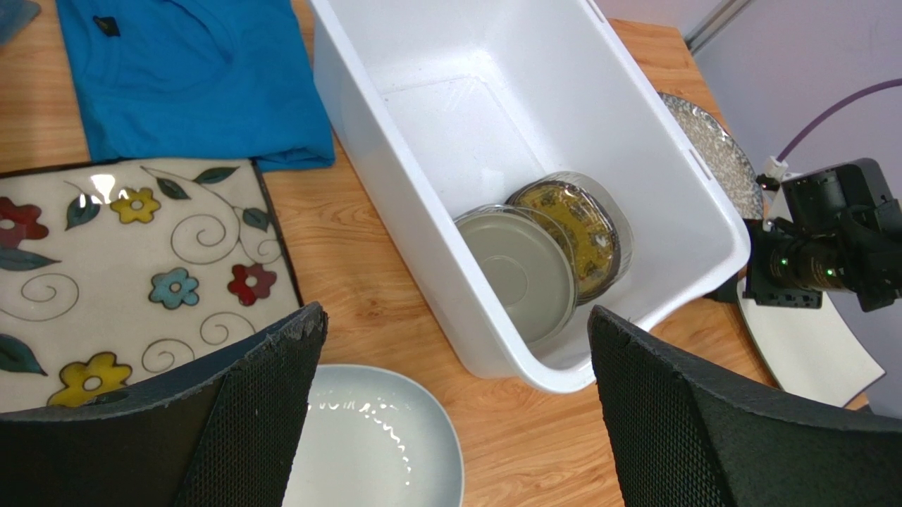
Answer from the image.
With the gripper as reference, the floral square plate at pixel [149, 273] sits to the left.
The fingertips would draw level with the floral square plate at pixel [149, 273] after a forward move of 0.146 m.
